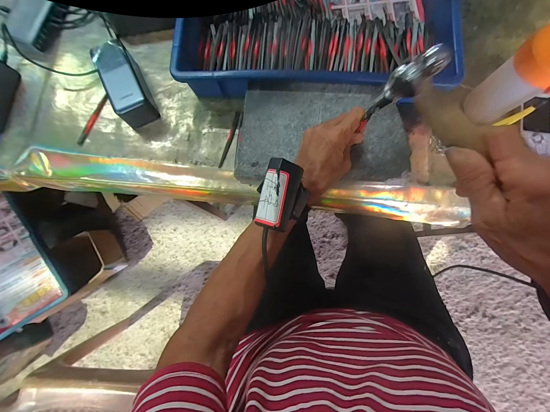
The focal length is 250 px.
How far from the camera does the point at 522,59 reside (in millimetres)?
305

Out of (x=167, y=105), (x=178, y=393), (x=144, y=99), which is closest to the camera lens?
(x=178, y=393)

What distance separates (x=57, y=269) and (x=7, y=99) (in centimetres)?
51.5

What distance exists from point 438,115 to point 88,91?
531mm

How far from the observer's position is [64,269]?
74.0cm

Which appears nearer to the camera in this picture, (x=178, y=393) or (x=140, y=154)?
(x=178, y=393)

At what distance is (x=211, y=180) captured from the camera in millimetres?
420

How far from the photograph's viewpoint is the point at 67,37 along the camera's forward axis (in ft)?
1.49

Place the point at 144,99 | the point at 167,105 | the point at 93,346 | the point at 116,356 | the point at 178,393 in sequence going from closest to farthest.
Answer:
the point at 178,393 → the point at 144,99 → the point at 167,105 → the point at 93,346 → the point at 116,356

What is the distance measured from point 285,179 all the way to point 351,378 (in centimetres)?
19.2

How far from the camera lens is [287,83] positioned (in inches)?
14.75

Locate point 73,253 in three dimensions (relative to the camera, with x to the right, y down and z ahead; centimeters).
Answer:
(-59.5, 14.0, 73.3)

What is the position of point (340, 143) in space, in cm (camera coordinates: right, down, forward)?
(7.0, -6.7, 26.5)

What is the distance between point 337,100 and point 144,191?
1.176ft

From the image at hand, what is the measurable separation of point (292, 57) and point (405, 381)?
17.50 inches

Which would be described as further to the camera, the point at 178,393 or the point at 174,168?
the point at 174,168

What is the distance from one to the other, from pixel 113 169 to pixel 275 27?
0.35 meters

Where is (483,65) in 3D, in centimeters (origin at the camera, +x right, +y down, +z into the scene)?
(36.5, -24.7, 43.5)

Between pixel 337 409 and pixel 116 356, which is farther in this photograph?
pixel 116 356

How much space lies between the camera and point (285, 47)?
0.40 metres

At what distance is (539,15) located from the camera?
439 mm

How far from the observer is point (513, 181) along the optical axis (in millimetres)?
159

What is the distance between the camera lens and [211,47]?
409mm
